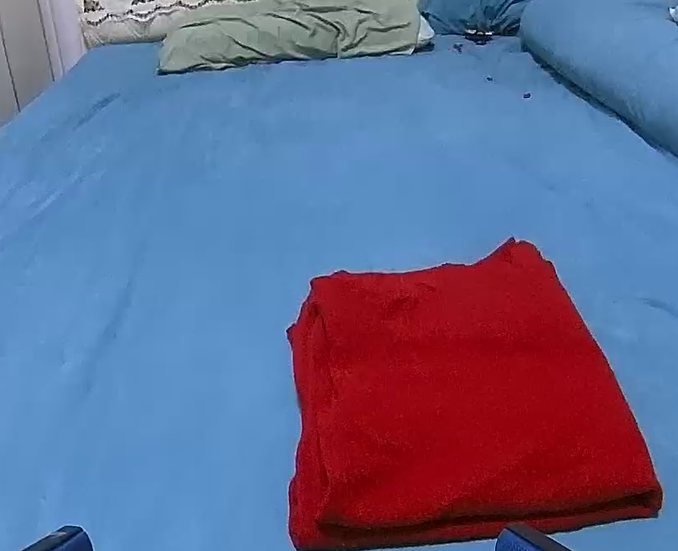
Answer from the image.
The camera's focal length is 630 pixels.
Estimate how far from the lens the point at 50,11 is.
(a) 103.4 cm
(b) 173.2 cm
(b) 173.2 cm
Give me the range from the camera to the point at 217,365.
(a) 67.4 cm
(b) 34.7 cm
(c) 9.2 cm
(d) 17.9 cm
(b) 34.7 cm
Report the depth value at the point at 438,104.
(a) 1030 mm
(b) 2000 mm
(a) 1030 mm
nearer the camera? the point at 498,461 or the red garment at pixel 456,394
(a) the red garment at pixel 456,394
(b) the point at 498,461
(b) the point at 498,461
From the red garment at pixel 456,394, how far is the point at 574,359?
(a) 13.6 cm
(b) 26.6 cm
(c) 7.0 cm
(c) 7.0 cm
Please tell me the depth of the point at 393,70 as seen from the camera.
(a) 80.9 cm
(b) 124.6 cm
(b) 124.6 cm
